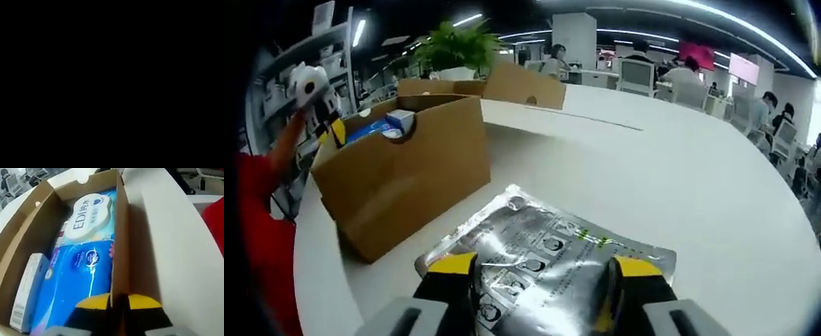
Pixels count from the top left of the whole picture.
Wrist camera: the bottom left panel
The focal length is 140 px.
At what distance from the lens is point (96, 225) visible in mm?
192

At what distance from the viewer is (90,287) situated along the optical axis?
0.140 m

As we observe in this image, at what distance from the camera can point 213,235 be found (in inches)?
8.47

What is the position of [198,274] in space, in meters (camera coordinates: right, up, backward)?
(0.119, -0.034, -0.164)

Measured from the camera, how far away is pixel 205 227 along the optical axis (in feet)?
0.655

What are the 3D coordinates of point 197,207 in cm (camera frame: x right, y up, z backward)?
(26.4, 12.9, -35.2)

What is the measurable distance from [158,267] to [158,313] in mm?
117

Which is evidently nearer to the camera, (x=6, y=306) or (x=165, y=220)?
(x=6, y=306)

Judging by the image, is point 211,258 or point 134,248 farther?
point 134,248

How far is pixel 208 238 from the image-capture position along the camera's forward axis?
0.187 m

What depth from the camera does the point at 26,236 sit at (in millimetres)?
194

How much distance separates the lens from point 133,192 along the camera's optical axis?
1.078ft

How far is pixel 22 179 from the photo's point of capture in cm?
277.5

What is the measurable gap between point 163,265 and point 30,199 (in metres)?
0.351

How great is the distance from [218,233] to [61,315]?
0.278 m

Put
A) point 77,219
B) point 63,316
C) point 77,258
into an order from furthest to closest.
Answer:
point 77,219, point 77,258, point 63,316

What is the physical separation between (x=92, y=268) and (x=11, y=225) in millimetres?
305
